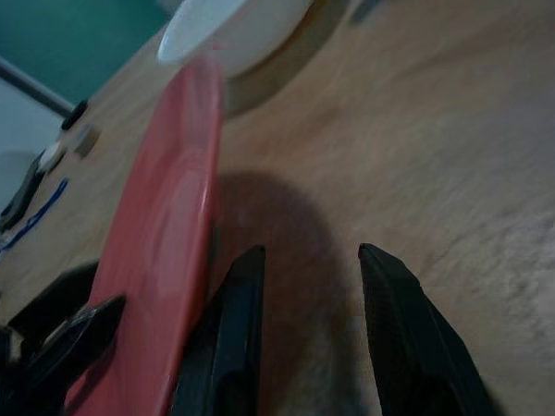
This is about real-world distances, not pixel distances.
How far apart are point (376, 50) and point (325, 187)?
0.084 m

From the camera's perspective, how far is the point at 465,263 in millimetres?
116

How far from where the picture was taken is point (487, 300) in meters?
0.107

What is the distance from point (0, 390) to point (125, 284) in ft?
0.239

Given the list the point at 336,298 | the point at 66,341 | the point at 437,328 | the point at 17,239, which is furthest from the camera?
the point at 17,239

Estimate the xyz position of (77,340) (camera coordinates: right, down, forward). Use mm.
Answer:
(-102, 68, 189)

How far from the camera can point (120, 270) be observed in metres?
0.226

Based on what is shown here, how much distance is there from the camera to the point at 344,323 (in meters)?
0.131

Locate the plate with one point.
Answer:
(175,240)

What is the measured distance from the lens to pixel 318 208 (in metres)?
0.169

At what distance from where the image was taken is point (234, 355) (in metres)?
0.065

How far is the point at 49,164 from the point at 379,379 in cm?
76.6

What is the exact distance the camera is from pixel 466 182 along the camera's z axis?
0.421 feet

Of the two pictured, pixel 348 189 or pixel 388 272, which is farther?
pixel 348 189

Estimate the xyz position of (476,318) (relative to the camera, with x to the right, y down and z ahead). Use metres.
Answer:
(0.057, 0.031, 0.106)

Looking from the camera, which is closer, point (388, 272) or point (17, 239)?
point (388, 272)

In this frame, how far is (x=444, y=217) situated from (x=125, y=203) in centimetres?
19.3

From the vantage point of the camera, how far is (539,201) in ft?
0.365
